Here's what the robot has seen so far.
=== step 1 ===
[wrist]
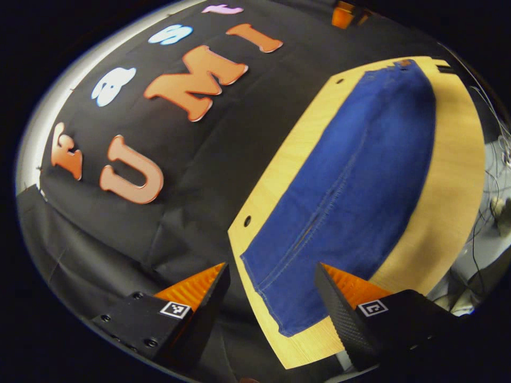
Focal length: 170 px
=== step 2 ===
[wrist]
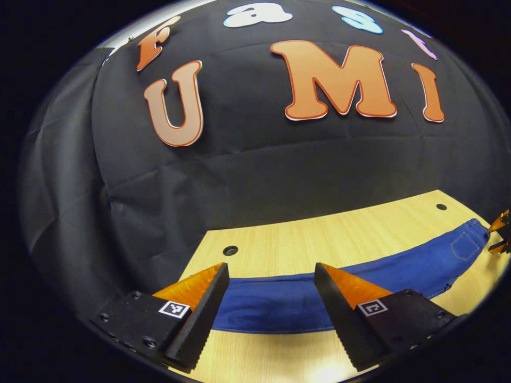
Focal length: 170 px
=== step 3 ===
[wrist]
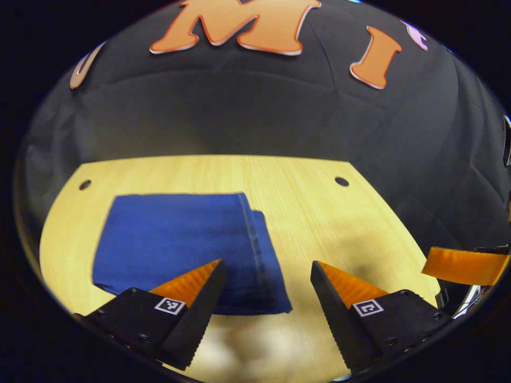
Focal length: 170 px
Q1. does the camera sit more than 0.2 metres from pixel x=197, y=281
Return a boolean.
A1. false

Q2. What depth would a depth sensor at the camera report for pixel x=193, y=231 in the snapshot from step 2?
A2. 0.639 metres

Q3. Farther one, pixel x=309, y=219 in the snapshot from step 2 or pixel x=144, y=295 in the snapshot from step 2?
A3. pixel x=309, y=219 in the snapshot from step 2

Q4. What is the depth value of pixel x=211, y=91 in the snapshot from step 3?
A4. 0.347 metres

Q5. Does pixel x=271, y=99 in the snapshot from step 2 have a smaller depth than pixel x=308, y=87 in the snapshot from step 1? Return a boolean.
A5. true

